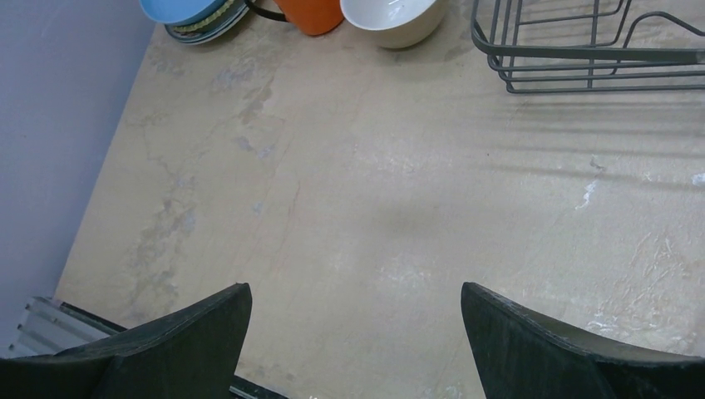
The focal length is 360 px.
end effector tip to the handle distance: 17.2 in
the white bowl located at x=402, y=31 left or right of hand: right
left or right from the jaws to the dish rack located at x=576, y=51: right
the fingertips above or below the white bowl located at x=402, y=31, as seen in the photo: below
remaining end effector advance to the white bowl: 11.2 in
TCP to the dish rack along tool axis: 5.9 in
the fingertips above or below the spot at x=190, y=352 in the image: above
